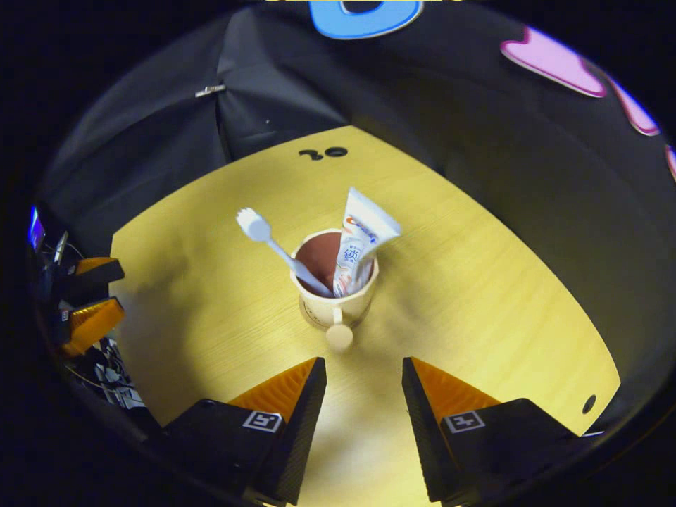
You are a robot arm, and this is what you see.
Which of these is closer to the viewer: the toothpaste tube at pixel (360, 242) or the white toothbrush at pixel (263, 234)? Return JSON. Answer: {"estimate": "white toothbrush"}
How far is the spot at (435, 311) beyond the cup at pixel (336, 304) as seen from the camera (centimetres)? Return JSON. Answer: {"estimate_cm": 8}
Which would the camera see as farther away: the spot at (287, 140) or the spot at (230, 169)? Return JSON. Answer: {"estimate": "spot at (287, 140)"}
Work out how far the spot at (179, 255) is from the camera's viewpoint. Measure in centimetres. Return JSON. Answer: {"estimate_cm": 34}
